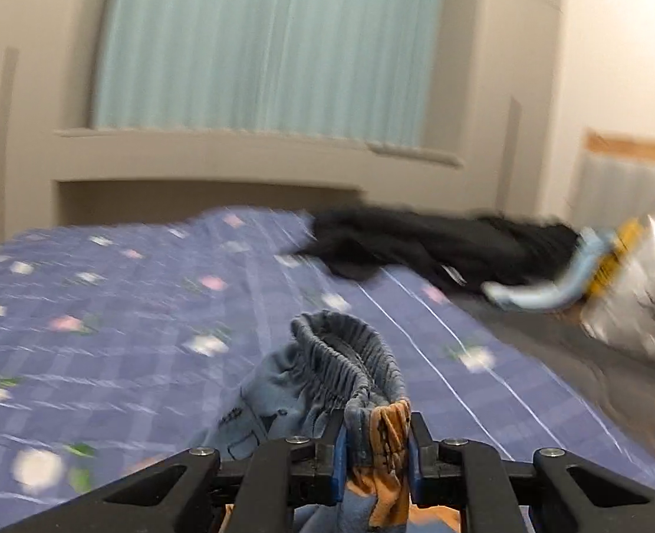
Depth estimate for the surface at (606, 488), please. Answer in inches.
About 2.7 inches
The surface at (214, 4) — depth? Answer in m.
About 1.966 metres
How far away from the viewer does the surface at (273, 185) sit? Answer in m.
About 1.911 metres
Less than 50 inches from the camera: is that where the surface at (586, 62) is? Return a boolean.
False
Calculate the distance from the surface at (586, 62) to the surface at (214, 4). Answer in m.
About 1.917 metres
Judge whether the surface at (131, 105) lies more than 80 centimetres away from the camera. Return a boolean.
True
